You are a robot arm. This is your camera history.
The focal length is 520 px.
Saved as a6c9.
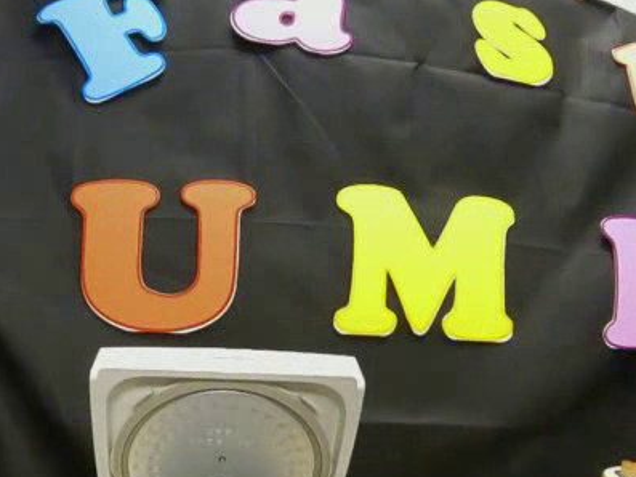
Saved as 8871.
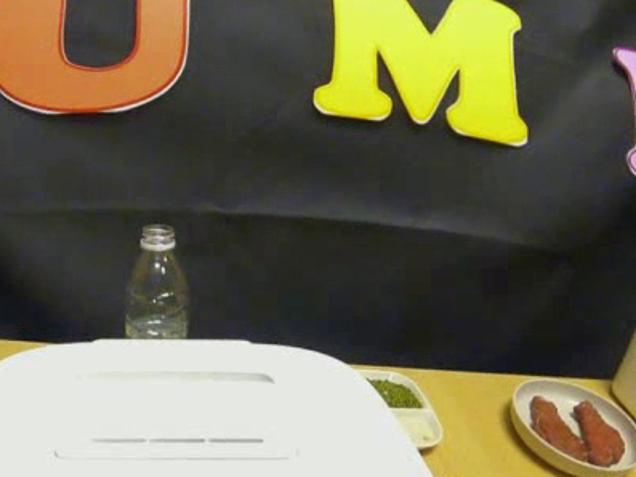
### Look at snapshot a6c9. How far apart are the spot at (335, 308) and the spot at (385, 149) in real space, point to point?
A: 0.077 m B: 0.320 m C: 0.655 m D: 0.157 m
B

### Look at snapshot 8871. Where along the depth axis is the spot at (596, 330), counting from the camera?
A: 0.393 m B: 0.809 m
B

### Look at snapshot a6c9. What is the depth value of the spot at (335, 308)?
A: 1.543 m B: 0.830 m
B

